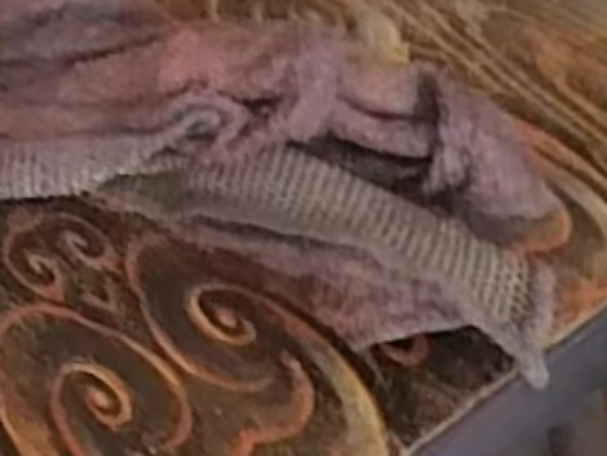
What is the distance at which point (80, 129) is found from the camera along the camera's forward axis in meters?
0.32

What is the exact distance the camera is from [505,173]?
12.57 inches

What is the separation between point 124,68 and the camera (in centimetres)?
31.3

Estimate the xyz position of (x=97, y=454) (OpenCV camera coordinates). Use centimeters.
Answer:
(-4.9, 5.4, 28.6)

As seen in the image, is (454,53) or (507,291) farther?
(454,53)

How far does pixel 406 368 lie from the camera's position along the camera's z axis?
31.1cm

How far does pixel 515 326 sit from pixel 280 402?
59 millimetres

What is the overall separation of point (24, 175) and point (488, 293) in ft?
0.40

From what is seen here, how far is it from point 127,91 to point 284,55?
0.04 m

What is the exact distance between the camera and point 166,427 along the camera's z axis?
29.3 cm

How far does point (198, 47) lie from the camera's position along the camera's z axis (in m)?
0.31

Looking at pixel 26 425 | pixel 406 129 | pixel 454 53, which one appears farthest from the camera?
pixel 454 53

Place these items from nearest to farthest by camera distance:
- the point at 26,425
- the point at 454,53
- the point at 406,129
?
the point at 26,425 → the point at 406,129 → the point at 454,53

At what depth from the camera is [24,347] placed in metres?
0.31

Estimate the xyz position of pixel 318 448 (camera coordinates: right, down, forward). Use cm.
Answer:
(0.3, 5.3, 29.3)

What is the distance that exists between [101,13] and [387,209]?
0.10 metres

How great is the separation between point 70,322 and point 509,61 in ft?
0.59

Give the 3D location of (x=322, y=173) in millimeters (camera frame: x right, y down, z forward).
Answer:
(5, -14, 316)

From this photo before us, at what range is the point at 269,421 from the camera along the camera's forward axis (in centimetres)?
29.7

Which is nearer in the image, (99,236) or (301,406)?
(301,406)

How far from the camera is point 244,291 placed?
0.33m

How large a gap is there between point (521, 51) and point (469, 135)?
110mm
